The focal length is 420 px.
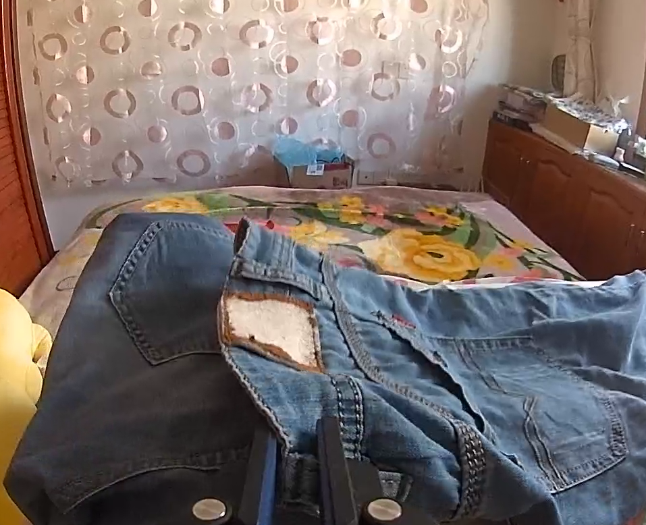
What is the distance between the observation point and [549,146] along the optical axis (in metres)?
1.64

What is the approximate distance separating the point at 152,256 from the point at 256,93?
168.7 cm

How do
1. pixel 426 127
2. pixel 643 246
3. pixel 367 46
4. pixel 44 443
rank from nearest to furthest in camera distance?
pixel 44 443
pixel 643 246
pixel 367 46
pixel 426 127

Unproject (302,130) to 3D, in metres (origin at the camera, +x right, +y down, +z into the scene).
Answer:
(-0.091, -0.625, 1.903)

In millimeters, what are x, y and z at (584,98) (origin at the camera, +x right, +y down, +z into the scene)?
(1278, -861, 1649)

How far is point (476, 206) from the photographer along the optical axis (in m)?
1.40

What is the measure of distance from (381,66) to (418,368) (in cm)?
188.2

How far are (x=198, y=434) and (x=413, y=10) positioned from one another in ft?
6.71

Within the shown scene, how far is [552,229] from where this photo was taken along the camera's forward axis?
66.03 inches

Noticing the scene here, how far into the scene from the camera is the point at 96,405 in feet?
0.60

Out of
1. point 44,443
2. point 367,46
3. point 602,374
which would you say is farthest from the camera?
point 367,46

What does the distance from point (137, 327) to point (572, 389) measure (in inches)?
11.76

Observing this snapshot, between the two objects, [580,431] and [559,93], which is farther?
[559,93]

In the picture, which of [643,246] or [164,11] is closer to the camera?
[643,246]

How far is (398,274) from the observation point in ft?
3.08

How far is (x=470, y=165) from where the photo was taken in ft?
6.98

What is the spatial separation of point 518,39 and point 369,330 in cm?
229.3

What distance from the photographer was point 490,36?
1811 mm

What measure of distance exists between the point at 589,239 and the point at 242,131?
5.136ft

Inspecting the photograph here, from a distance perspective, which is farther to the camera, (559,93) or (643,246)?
(559,93)

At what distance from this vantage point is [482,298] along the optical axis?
0.33 meters

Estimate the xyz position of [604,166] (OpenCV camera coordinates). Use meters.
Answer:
(1.124, -0.433, 1.373)

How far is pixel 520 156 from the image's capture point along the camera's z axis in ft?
6.07
